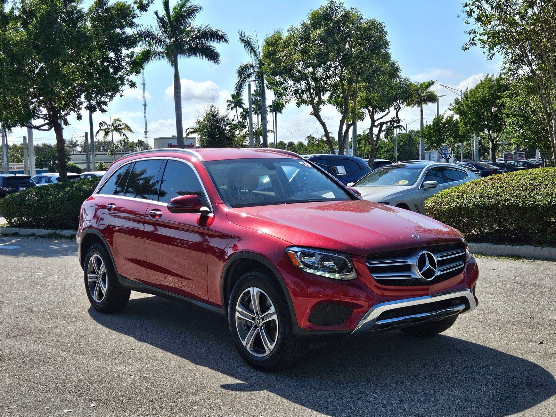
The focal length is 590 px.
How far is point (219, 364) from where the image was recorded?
476cm

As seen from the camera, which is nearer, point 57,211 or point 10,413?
point 10,413

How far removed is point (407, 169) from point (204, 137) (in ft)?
93.3

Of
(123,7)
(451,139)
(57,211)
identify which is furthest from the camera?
(451,139)

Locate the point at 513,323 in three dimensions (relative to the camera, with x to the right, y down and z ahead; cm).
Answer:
(229, 111, 571)

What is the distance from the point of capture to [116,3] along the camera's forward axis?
20.7 meters

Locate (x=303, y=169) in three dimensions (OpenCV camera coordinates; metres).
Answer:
(0.26, -0.40, 5.98)

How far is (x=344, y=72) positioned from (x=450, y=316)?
76.8ft

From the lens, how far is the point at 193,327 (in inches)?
232

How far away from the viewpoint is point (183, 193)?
543 cm

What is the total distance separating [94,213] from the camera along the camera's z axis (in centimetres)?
659

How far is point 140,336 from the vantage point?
5625 millimetres

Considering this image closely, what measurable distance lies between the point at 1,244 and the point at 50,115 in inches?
328

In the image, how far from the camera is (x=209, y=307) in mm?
4953

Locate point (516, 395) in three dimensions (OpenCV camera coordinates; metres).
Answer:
(1.59, 1.25, 3.92)

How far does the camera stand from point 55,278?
879 centimetres

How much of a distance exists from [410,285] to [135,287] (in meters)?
2.99

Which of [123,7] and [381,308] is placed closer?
[381,308]

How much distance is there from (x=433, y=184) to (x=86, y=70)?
43.3ft

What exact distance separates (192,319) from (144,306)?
3.18ft

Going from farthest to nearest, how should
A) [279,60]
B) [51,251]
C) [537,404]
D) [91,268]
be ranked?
1. [279,60]
2. [51,251]
3. [91,268]
4. [537,404]

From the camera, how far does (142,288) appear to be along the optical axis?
231 inches

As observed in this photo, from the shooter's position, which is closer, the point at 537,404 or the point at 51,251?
the point at 537,404
